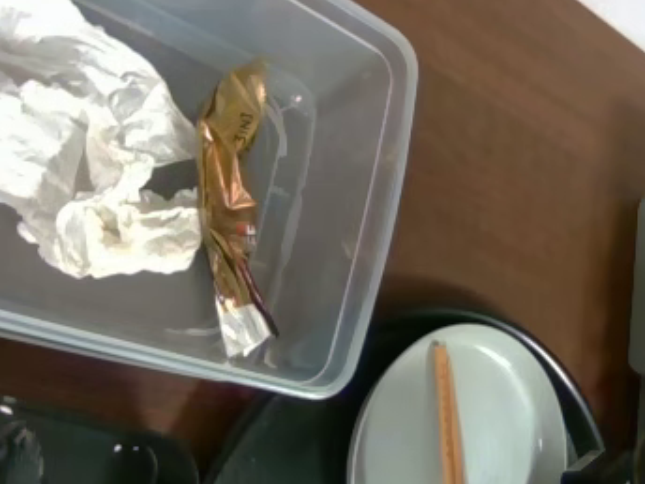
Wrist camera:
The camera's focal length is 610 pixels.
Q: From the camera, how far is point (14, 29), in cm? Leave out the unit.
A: 30.2
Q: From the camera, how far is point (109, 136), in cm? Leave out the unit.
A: 29.4
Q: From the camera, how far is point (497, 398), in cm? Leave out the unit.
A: 44.1
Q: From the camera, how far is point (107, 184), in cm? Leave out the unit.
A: 28.9
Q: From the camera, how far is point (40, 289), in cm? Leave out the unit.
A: 30.5
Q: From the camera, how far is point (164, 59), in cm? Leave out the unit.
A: 35.2
